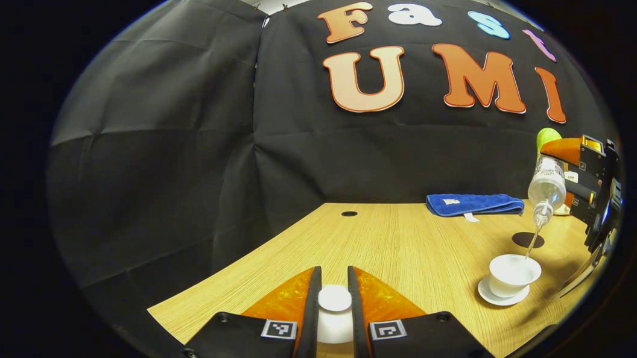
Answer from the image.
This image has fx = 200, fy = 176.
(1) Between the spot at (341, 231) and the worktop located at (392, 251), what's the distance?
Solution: 7.2 in
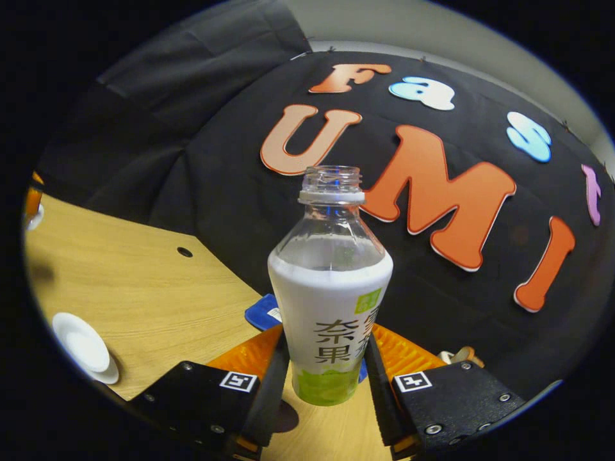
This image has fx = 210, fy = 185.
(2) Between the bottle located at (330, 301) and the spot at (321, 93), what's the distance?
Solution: 33.1 in
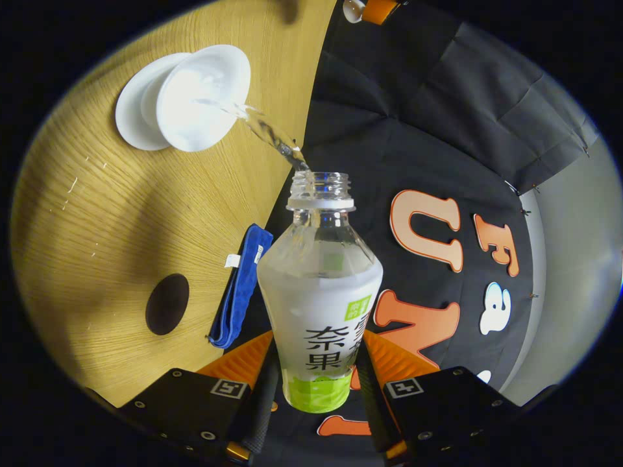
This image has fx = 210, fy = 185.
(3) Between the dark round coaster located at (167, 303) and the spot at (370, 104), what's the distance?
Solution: 36.6 in
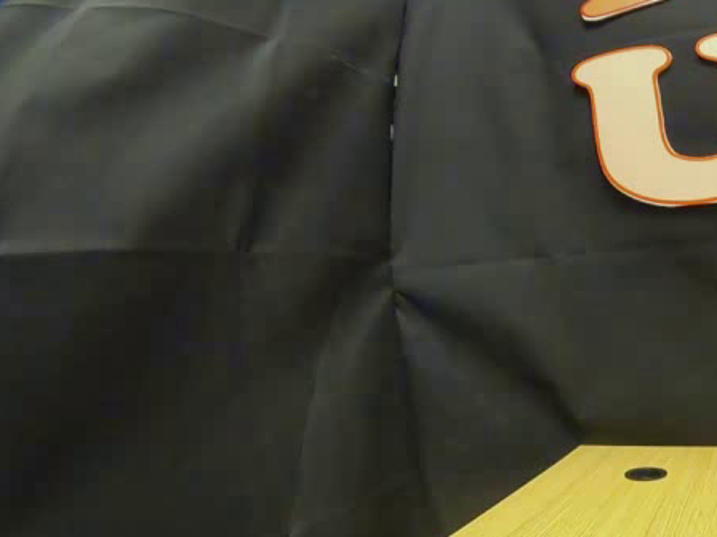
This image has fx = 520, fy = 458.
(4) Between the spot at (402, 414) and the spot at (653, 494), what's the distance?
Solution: 17.5 in
